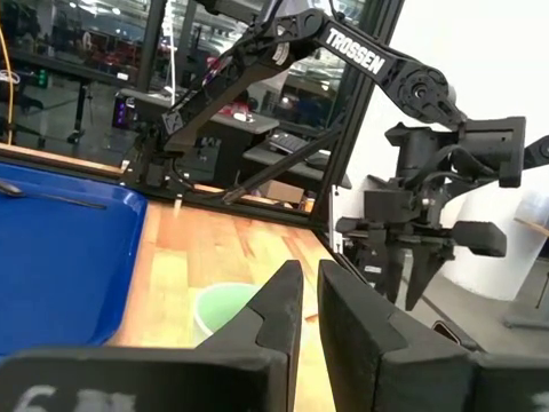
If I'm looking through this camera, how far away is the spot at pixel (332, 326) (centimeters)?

Roughly 8.3cm.

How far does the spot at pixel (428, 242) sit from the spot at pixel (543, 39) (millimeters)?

Best guess: 3121mm.

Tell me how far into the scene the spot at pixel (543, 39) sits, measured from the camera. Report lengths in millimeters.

Somewhere near 2659mm.

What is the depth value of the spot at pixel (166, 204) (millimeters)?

752mm from the camera.

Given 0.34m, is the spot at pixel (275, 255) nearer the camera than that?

no

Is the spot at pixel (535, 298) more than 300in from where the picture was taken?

no

